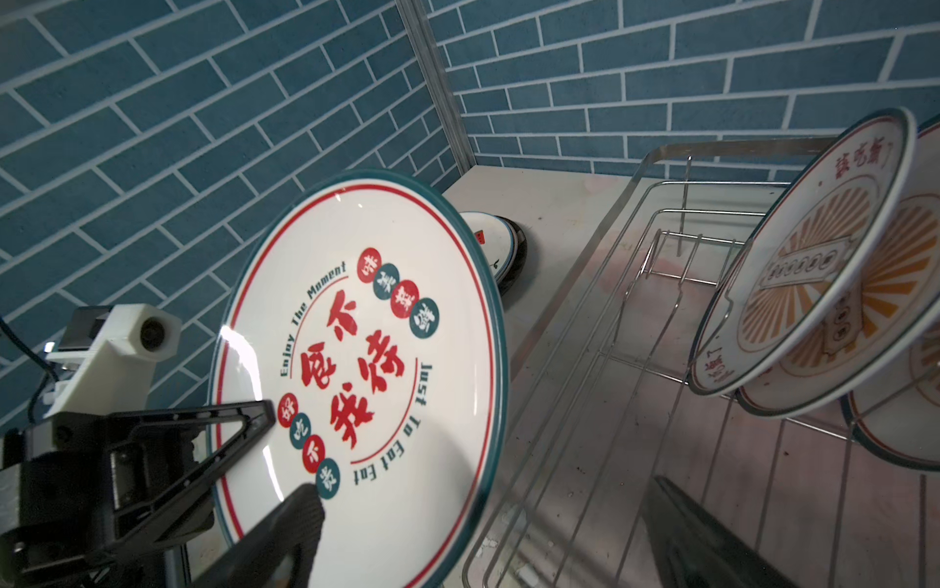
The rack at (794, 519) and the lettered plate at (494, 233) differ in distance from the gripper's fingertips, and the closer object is the rack.
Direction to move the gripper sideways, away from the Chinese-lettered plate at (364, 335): right.
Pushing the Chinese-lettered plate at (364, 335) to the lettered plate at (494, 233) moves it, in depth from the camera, farther
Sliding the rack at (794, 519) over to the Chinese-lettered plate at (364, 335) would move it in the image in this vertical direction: up.
